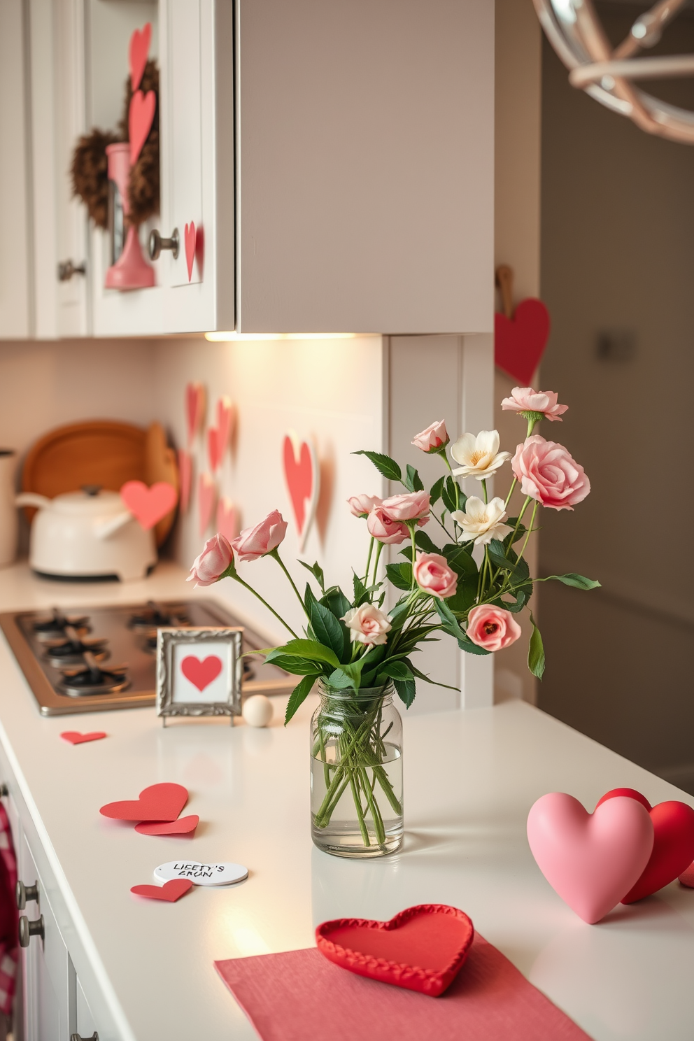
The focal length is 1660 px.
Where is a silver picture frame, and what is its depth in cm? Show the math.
Position in the image: (205, 646)
Edges: (164, 725), (213, 627)
Span in pixels = √((213 − 164)² + (725 − 627)²) = 110 px
Physical span ≈ 13.9 cm
Distance = focal length × physical span / span in pixels = 1660 × 13.9 / 110 = 209.8 cm
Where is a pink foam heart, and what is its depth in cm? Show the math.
Position in the image: (590, 849)
Edges: (531, 810), (636, 881)
Span in pixels = √((636 − 531)² + (881 − 810)²) = 127 px
Physical span ≈ 12.0 cm
Distance = focal length × physical span / span in pixels = 1660 × 12.0 / 127 = 156.9 cm
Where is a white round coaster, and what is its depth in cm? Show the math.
Position in the image: (201, 872)
Edges: (154, 870), (248, 874)
Span in pixels = √((248 − 154)² + (874 − 870)²) = 94 px
Physical span ≈ 9.4 cm
Distance = focal length × physical span / span in pixels = 1660 × 9.4 / 94 = 166.0 cm
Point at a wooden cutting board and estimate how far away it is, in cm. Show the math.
Position in the image: (101, 461)
Edges: (24, 461), (176, 463)
Span in pixels = √((176 − 24)² + (463 − 461)²) = 152 px
Physical span ≈ 30.8 cm
Distance = focal length × physical span / span in pixels = 1660 × 30.8 / 152 = 336.4 cm
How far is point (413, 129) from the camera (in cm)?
197.9
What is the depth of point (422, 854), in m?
1.722
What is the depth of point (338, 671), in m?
1.649
